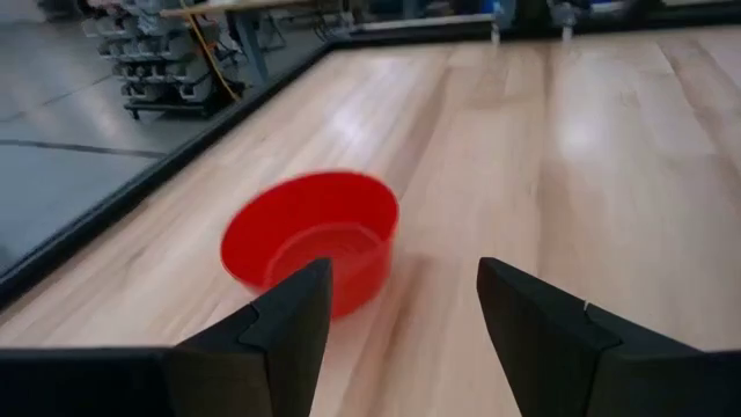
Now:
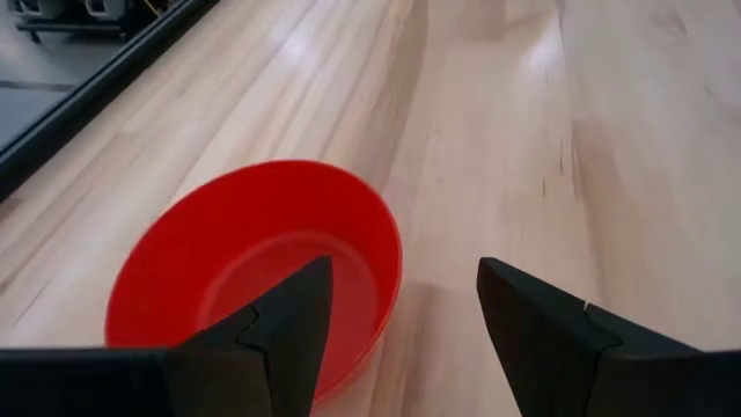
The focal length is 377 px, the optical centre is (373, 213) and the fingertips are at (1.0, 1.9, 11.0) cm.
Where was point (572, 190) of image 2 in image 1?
[534, 205]
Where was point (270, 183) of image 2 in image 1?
[321, 185]
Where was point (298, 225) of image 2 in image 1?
[336, 217]
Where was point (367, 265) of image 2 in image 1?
[381, 241]
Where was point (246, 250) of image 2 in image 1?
[299, 233]
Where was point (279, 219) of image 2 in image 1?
[324, 212]
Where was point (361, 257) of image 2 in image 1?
[378, 237]
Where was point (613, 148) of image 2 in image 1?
[569, 180]
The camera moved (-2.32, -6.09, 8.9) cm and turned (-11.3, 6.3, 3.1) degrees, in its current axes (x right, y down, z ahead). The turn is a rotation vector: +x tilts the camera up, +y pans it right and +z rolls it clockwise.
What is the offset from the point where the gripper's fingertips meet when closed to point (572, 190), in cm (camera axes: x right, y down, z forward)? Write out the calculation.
In image 1: (534, 205)
Lens distortion: small
With the camera's turn undone = (534, 205) rotated by (11.3, -6.3, -3.1) degrees = (488, 124)
Shift in x = 488 - 572 = -84 px
Pixels from centre = 488 - 373 = 115 px
Depth = (focal length * move right - pixels from centre * move ahead) / shift = (377 * (-2.32) - 115 * 8.9) / (-84) = (-874.64 - 1023.5) / (-84) = -1898.14 / (-84) = 22.6 cm
Right of the camera = (x - centre x) * depth / focal length = (572 - 373) * 22.6 / 377 = 11.9 cm
Down from the camera = (y - centre y) * depth / focal length = (190 - 213) * 22.6 / 377 = -1.4 cm
Offset = (right, down, depth) - fingertips = (11.9, -1.4, 22.6) - (1.0, 1.9, 11.0) = (10.9, -3.3, 11.6) cm
Is that point where the fingertips would close? no
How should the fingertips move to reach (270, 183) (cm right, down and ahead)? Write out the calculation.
In image 1: (321, 185)
Lens distortion: small
With the camera's turn undone = (321, 185) rotated by (11.3, -6.3, -3.1) degrees = (272, 111)
Shift in y = 111 - 183 = -72 px
Pixels from centre = 111 - 213 = -102 px
Depth = (focal length * move down - pixels from centre * move ahead) / shift = (377 * (-6.09) - (-102) * 8.9) / (-72) = (-2295.93 - (-907.8)) / (-72) = -1388.13 / (-72) = 19.3 cm
Right of the camera = (x - centre x) * depth / focal length = (270 - 373) * 19.3 / 377 = -5.3 cm
Down from the camera = (y - centre y) * depth / focal length = (183 - 213) * 19.3 / 377 = -1.5 cm
Offset = (right, down, depth) - fingertips = (-5.3, -1.5, 19.3) - (1.0, 1.9, 11.0) = (-6.3, -3.4, 8.3) cm
Is that point where the fingertips would close? no
